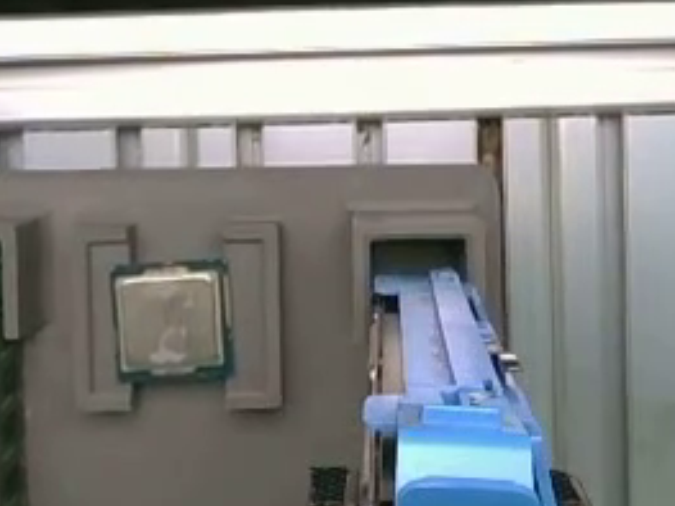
The breadth of the processor chip seen at <173, 324> is about 1.4 inches.
Between the disk seen at <450, 484> and the processor chip seen at <173, 324>, the one that lies farther from the camera is the processor chip.
Measured in 3D, the distance from the processor chip seen at <173, 324> to the grey fixture plate seen at <309, 235> is 2.0 inches.
